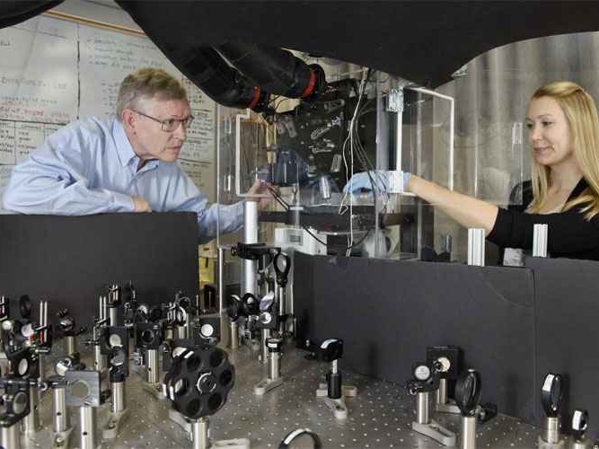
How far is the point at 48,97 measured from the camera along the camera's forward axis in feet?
8.22

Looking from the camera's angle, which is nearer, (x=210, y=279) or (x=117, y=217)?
(x=117, y=217)

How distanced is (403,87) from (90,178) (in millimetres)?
1325

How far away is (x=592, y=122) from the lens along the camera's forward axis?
151 centimetres

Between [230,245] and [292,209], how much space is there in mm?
368

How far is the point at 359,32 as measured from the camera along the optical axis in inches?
42.6

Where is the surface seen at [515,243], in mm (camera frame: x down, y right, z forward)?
(55, 619, 1412)

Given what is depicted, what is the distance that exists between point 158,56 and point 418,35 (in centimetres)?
219

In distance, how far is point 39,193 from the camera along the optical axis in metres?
1.68

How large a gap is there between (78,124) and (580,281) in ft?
6.19

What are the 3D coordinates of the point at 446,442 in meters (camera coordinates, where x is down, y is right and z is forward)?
(0.41, 0.28, 0.93)

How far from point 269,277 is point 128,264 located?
546 millimetres

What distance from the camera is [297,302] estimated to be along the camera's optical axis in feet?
5.10

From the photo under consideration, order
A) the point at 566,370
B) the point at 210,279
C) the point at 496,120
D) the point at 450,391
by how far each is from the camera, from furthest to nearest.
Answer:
1. the point at 210,279
2. the point at 496,120
3. the point at 450,391
4. the point at 566,370

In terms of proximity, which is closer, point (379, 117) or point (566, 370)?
point (566, 370)

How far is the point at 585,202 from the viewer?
56.4 inches

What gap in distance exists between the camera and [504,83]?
5.60 ft

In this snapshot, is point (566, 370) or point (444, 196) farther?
point (444, 196)

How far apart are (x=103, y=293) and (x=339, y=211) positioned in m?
0.86

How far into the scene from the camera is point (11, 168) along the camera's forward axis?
241 cm

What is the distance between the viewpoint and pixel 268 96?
1.68 m

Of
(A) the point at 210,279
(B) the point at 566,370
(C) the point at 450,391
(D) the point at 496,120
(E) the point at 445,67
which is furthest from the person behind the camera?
(A) the point at 210,279

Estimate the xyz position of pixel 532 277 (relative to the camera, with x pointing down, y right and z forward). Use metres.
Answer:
(0.11, 0.48, 1.02)
